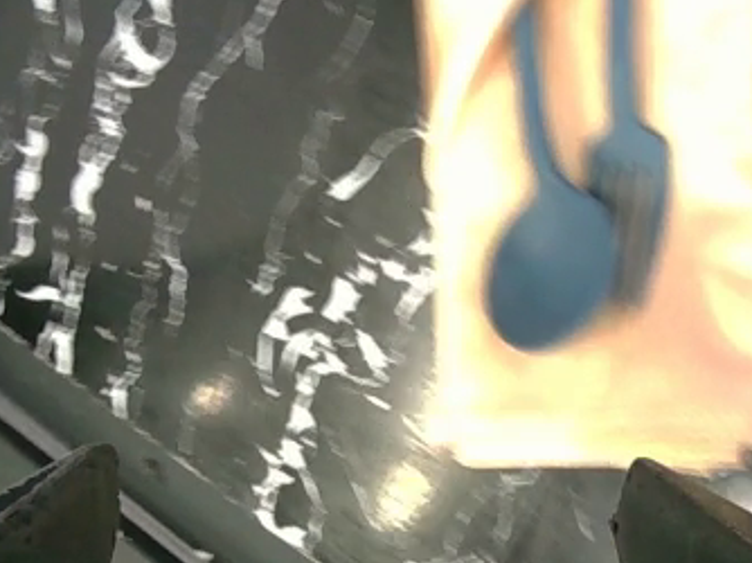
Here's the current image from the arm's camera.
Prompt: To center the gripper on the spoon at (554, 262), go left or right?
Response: right

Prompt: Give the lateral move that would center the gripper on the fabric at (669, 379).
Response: right: 7.7 centimetres

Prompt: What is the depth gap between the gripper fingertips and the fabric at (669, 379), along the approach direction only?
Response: around 5.5 centimetres

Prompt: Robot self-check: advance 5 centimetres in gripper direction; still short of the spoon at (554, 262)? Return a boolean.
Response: true

